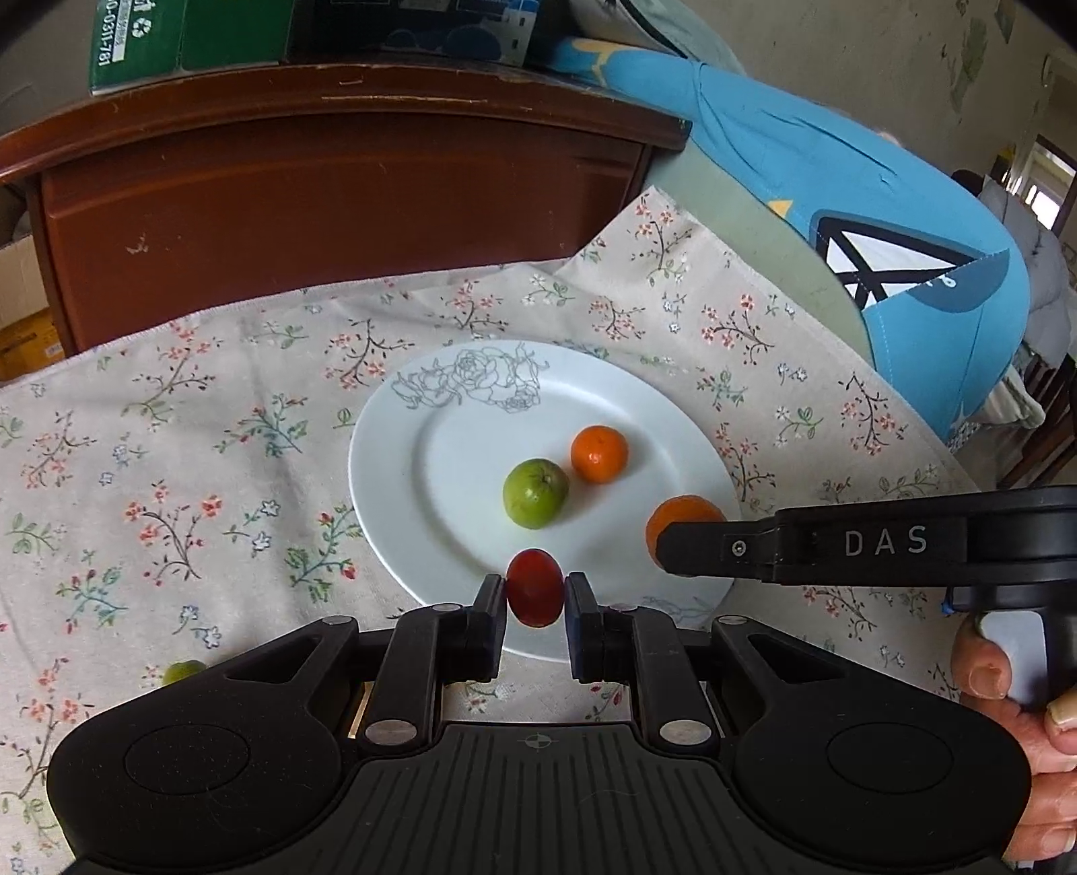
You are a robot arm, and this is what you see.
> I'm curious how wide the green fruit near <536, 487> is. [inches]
~1.1 in
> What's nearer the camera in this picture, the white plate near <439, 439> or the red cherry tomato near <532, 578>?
The red cherry tomato
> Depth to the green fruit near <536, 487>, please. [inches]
~8.4 in
